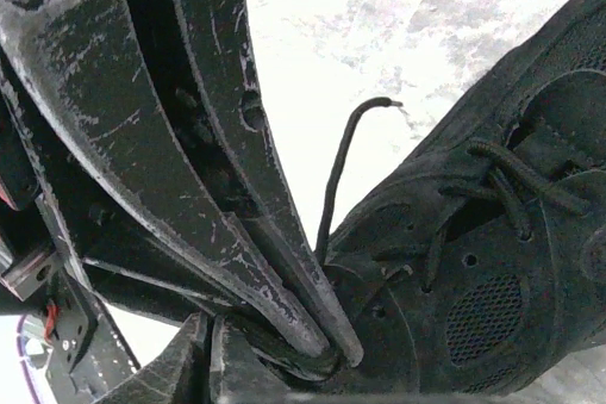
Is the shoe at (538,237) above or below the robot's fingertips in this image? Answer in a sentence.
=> In the image, the shoe at (538,237) is above the robot's fingertips.
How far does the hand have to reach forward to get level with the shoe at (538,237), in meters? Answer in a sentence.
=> To be level with the shoe at (538,237), the gripper must still advance 0.017 meters.
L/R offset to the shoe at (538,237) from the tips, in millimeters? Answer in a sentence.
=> To line the gripper up with the shoe at (538,237), it needs to move 91 millimeters right.
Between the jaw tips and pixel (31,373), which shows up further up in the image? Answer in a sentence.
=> In the image, the jaw tips appear further up.
